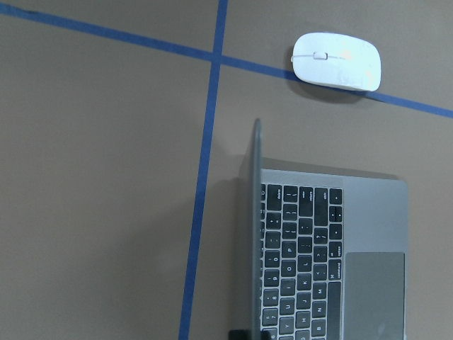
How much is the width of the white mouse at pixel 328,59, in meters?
Maybe 0.062m.
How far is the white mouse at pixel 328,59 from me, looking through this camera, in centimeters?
Around 36.4cm.
